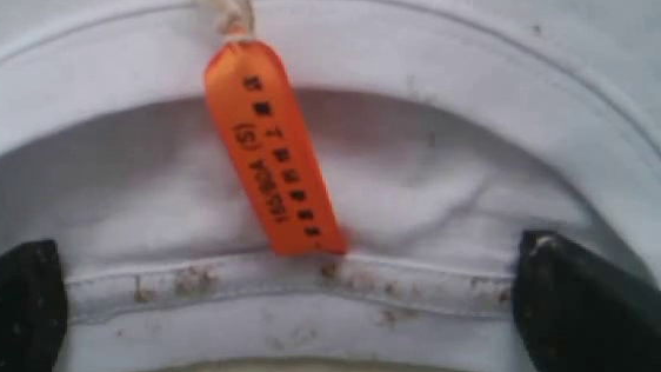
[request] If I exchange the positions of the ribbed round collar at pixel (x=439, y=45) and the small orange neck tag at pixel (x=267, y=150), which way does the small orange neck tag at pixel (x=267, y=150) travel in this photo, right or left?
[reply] right
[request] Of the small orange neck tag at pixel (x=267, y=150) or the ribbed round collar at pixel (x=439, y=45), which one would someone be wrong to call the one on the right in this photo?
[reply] the small orange neck tag
